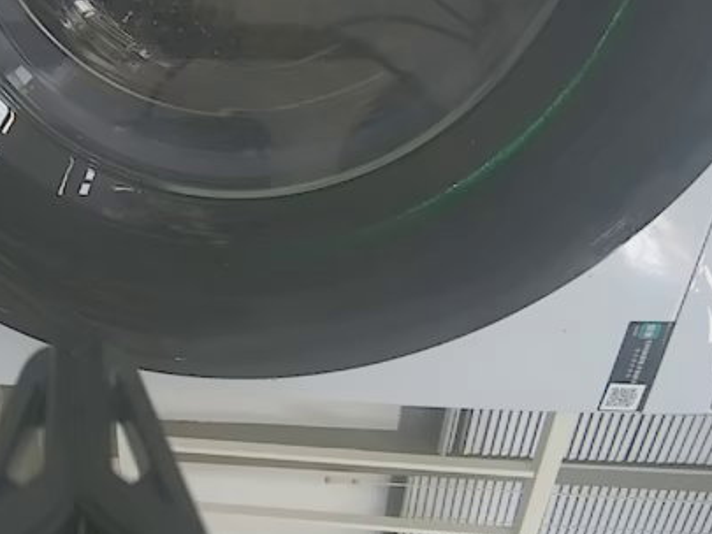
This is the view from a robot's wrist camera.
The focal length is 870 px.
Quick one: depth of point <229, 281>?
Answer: 42.6 centimeters.
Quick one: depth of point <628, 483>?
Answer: 162.3 centimeters.
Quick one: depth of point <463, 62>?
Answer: 40.7 centimeters.
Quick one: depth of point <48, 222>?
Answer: 40.5 centimeters.
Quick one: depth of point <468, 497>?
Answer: 164.0 centimeters.
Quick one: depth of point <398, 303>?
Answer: 43.0 centimeters.
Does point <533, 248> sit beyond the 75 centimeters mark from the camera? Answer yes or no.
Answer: No.
